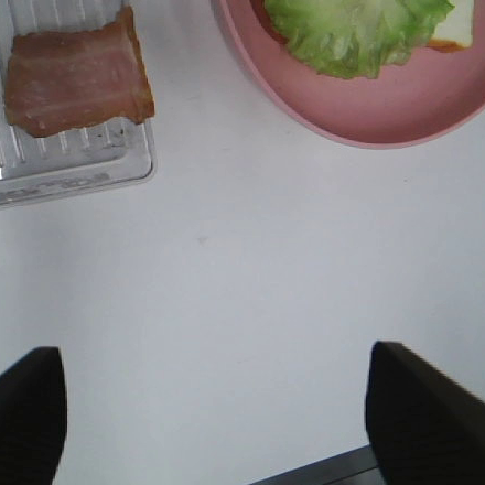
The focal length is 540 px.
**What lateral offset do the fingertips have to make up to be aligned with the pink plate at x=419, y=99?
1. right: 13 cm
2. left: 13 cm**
1

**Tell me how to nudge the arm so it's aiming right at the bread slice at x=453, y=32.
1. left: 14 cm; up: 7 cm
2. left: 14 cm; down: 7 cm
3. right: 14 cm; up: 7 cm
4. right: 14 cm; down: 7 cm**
3

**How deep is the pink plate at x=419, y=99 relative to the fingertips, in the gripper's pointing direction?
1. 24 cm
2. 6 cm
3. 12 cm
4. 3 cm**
1

